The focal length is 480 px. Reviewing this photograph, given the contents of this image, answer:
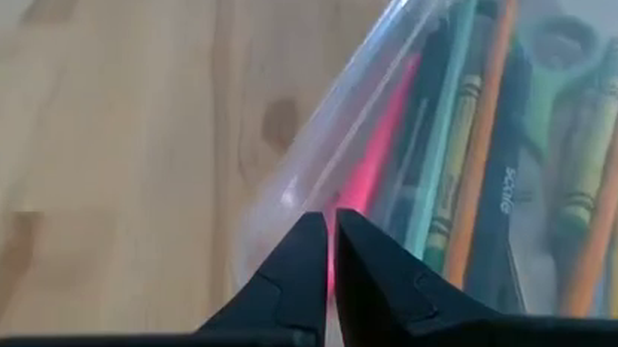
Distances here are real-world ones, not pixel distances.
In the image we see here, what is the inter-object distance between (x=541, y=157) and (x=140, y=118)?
0.570ft

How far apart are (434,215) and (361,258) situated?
106mm

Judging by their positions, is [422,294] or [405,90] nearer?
[422,294]

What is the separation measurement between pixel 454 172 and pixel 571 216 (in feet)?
0.138

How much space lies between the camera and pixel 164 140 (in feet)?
0.701

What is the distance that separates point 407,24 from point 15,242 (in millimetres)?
212

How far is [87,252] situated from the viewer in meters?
0.180

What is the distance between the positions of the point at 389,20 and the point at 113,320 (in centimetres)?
19.9

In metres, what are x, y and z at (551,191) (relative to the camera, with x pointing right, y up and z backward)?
(0.090, -0.006, -0.185)

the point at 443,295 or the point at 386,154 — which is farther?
the point at 386,154

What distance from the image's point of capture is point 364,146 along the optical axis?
204 millimetres

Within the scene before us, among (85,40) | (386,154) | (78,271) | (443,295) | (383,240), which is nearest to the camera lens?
(443,295)

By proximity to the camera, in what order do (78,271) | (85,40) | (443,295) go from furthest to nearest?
1. (85,40)
2. (78,271)
3. (443,295)

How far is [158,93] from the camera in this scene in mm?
233

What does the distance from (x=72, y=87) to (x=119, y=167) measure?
0.066 metres

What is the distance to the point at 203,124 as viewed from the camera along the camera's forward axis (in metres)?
0.220

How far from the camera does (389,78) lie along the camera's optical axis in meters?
0.233

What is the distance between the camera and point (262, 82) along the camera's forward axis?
0.236 metres

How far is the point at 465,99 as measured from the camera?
0.218 m

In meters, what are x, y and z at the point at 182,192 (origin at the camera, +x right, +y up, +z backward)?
(-0.052, -0.008, -0.196)

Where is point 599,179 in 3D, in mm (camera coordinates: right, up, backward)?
(109, -2, -188)

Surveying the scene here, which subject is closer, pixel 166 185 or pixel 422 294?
pixel 422 294

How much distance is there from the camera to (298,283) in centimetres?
7.0
